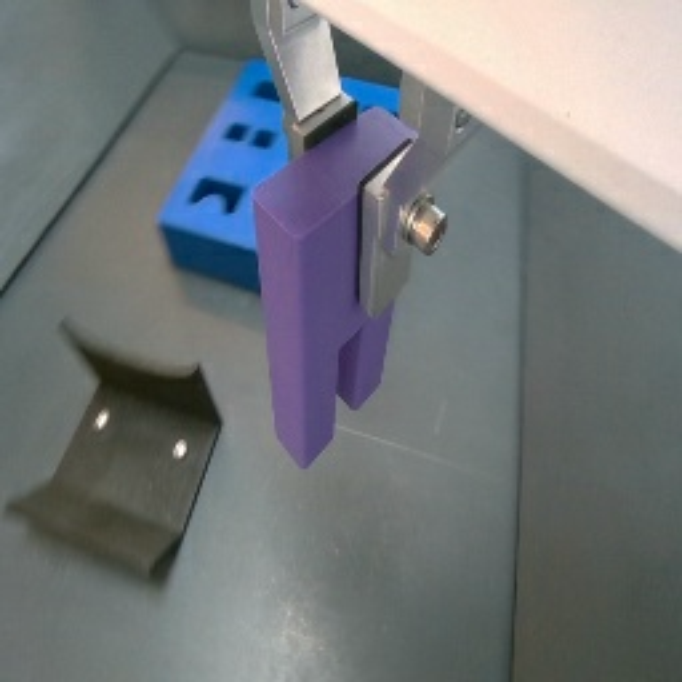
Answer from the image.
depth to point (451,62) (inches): 3
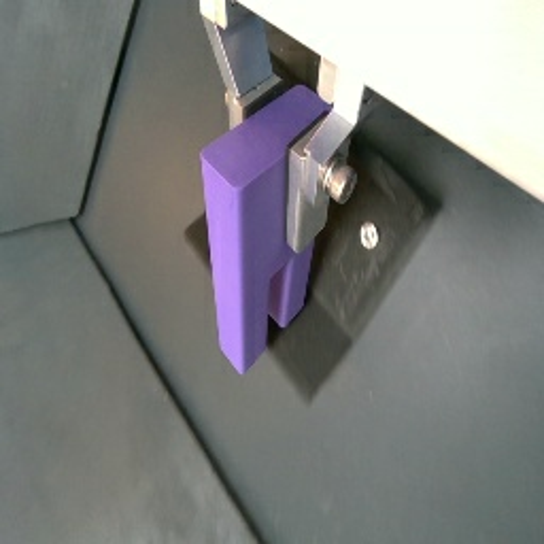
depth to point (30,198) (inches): 13
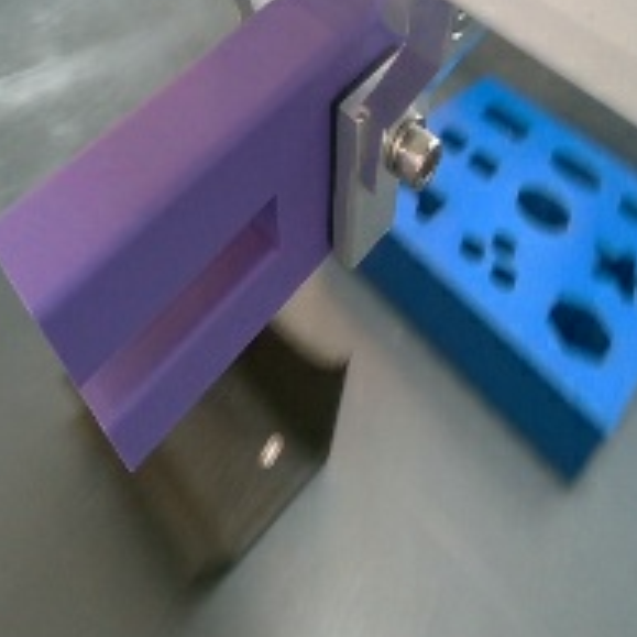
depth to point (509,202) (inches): 16
